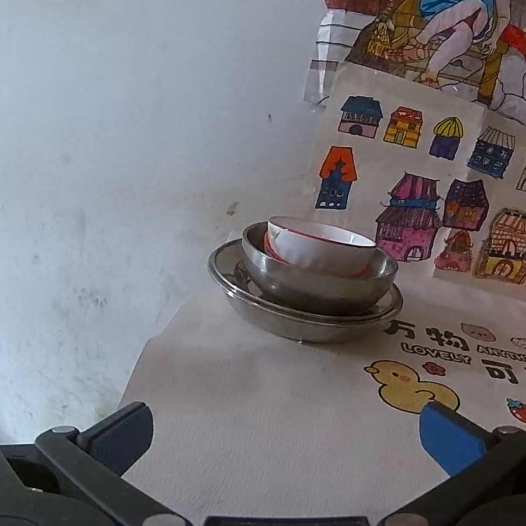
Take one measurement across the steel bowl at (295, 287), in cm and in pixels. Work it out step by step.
Real span: about 11.3 cm
Edge pixels: (244, 258), (388, 291)
Apparent span = sqrt((388 - 244)^2 + (291 - 258)^2) = 148 px
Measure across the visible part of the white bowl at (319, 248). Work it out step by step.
Real span: about 8.1 cm
Edge pixels: (266, 235), (371, 260)
Apparent span = sqrt((371 - 266)^2 + (260 - 235)^2) = 108 px
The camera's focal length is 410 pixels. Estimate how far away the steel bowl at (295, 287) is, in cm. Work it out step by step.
Depth = focal length * real span / apparent span = 410 * 11.3 / 148 = 31.3 cm
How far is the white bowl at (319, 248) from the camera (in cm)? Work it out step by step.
Depth = focal length * real span / apparent span = 410 * 8.1 / 108 = 30.8 cm
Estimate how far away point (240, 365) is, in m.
0.26
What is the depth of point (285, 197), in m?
0.49
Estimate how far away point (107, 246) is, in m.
0.55
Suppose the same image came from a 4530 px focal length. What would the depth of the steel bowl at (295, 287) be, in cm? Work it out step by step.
Depth = focal length * real span / apparent span = 4530 * 11.3 / 148 = 345.9 cm
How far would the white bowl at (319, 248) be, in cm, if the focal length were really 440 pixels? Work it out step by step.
Depth = focal length * real span / apparent span = 440 * 8.1 / 108 = 33.0 cm
